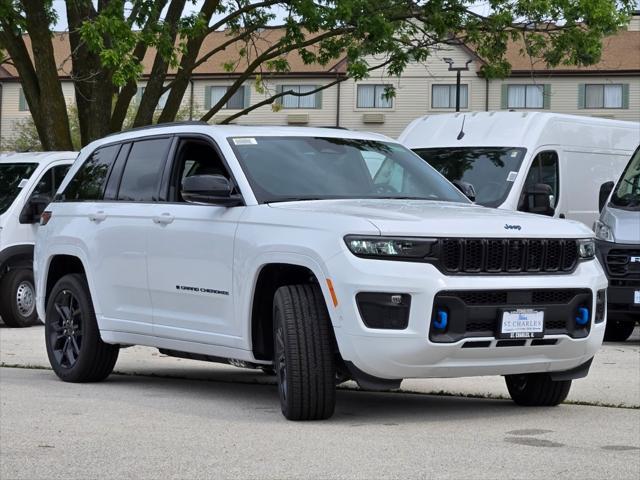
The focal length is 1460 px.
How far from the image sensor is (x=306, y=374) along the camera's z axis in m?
8.28

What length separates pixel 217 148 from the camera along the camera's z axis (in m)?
9.66

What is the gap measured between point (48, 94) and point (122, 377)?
13709mm

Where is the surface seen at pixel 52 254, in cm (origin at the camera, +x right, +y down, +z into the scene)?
(-207, 11, 1130)

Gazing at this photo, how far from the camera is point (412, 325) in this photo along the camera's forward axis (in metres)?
8.09

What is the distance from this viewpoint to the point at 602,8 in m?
24.6

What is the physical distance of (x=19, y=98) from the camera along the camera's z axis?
223 feet

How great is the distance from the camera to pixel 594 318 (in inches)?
343

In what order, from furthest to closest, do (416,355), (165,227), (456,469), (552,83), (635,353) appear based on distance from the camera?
(552,83), (635,353), (165,227), (416,355), (456,469)

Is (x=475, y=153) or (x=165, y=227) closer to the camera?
(x=165, y=227)

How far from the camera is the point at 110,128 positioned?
83.7ft

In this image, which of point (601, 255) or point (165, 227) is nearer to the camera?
point (165, 227)

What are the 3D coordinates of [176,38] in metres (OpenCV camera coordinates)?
(-2.61, -3.66, 26.56)

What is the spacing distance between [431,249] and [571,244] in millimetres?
1033

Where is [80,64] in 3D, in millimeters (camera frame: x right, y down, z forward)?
(-4098, -3003, 25031)

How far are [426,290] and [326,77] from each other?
56.4 m

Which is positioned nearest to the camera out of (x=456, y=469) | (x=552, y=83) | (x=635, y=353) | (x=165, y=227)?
(x=456, y=469)

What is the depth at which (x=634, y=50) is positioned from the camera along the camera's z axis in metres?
62.2

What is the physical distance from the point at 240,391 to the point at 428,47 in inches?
686

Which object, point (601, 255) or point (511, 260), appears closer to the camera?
point (511, 260)

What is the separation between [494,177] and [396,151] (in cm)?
704

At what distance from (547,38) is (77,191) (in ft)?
57.2

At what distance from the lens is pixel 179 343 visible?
9781mm
